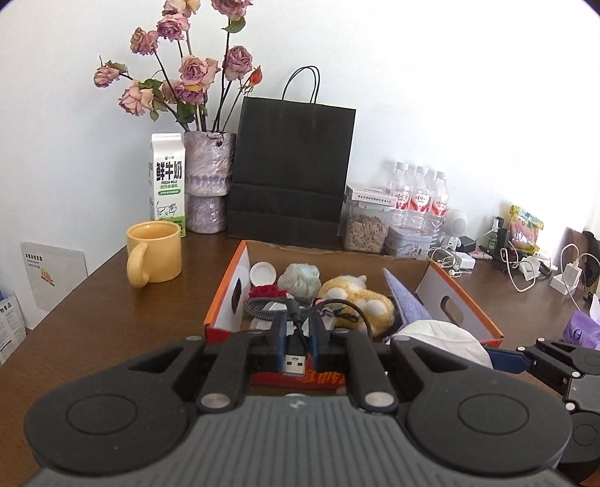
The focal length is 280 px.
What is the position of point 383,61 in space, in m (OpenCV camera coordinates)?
(0.224, -0.500, 0.593)

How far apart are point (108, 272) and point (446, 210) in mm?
833

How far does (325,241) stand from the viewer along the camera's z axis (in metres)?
0.649

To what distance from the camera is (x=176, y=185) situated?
0.553 m

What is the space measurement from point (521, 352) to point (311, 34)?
2.525ft

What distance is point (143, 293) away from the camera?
37.9cm

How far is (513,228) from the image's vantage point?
2.418 ft

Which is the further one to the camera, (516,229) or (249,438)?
(516,229)

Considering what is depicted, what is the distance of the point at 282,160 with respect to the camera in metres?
0.591

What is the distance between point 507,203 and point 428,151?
366mm

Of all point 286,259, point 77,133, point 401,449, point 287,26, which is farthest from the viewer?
point 77,133

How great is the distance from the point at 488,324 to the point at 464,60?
76.5 cm

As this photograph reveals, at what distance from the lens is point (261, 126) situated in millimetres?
566

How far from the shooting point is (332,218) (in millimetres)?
631

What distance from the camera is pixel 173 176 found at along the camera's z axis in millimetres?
541

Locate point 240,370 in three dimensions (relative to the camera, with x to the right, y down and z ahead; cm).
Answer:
(-1.6, 3.3, 7.1)

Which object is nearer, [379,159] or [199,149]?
[199,149]

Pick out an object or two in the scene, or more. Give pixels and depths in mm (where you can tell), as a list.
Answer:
- red cardboard box (455, 299): 364 mm
- black USB cable (294, 360)
